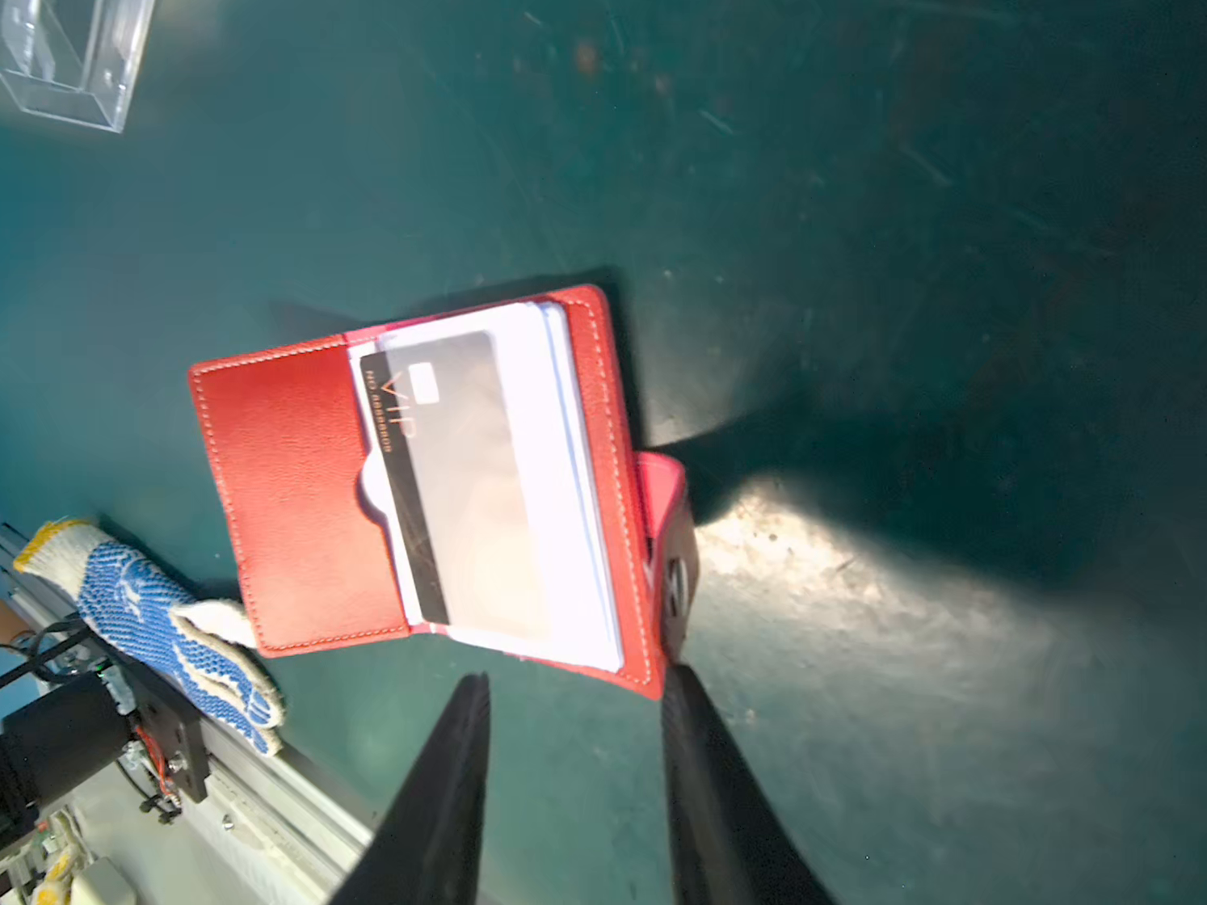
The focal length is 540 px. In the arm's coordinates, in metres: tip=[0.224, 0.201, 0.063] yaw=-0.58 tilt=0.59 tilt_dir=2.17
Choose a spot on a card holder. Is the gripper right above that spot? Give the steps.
Card holder: at (280, 413)
Spot straight below the gripper: (674, 590)
Error right in the image ≈ -0.127 m
Error up in the image ≈ 0.028 m
Image right, in the arm's axes = (cos(yaw), sin(yaw)) = (cos(-0.58), sin(-0.58)) = (0.836, -0.548)
Image up, in the arm's axes = (-sin(yaw), cos(yaw)) = (0.548, 0.836)
Move = error right · image right + error up · image up = -0.127 · (0.836, -0.548) + 0.028 · (0.548, 0.836) = (-0.091, 0.093) m
Target = tip + move = (0.224, 0.201) + (-0.091, 0.093) = (0.133, 0.294) m
Length of the move = √((-0.091)² + 0.093²) = 0.130 m
Lined up (within 0.02 m)? 0.130 ≥ 0.02, so no
